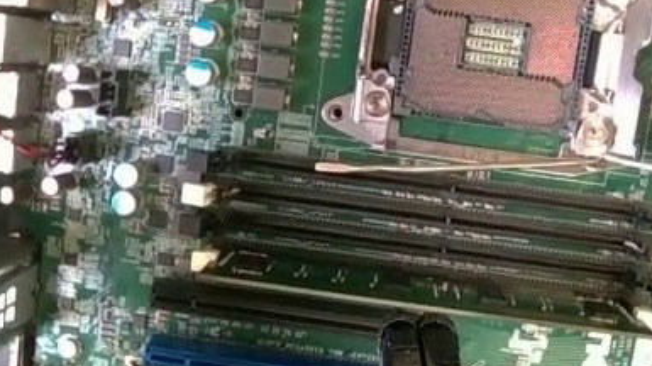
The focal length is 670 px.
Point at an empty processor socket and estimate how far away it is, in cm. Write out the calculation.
Location: (491, 41)
Opposite edges: (407, 33), (585, 56)
Size in pixels = √((585 - 407)² + (56 - 33)²) = 179 px
Physical size ≈ 5.7 cm
Depth = focal length · physical size / size in pixels = 670 · 5.7 / 179 = 21.3 cm
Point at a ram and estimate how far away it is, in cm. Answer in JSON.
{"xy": [505, 297], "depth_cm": 20.9}
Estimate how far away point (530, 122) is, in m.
0.215
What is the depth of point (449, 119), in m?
0.216
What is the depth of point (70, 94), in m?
0.210
